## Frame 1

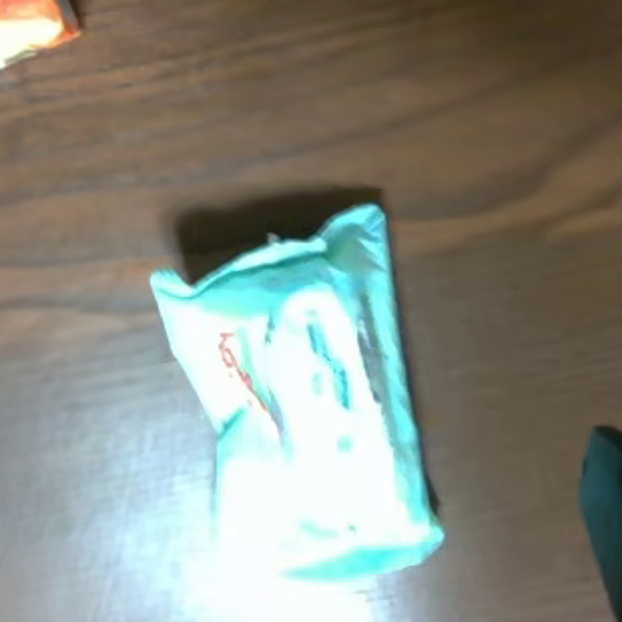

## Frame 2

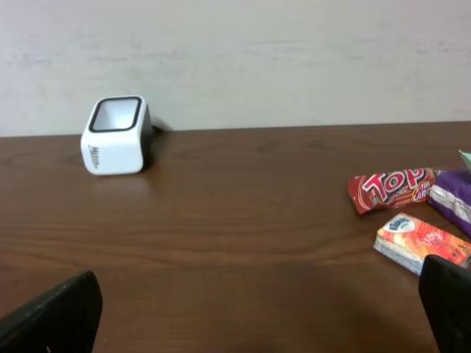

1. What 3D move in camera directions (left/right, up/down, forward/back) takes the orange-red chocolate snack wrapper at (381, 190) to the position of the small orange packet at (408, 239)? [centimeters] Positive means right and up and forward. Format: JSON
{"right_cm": 0.0, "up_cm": -4.3, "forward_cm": -6.2}
